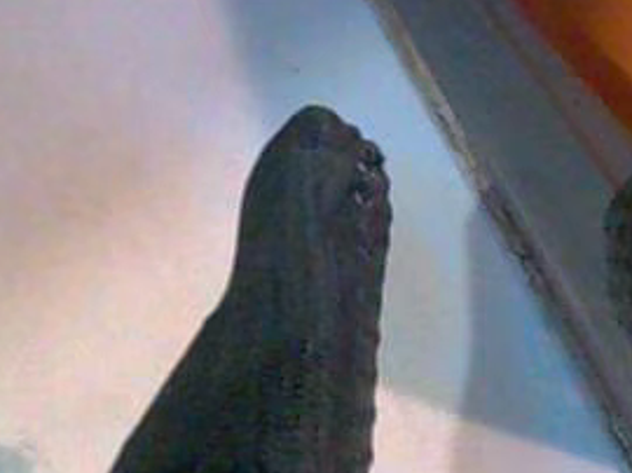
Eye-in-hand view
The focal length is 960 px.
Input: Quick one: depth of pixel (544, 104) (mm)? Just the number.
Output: 189
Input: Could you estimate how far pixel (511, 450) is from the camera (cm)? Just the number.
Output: 13.6
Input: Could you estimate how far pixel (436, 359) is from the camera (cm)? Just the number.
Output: 14.8
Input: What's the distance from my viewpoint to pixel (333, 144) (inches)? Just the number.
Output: 3.8
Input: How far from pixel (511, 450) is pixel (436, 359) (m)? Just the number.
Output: 0.019
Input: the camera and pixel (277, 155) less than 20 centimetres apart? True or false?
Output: True
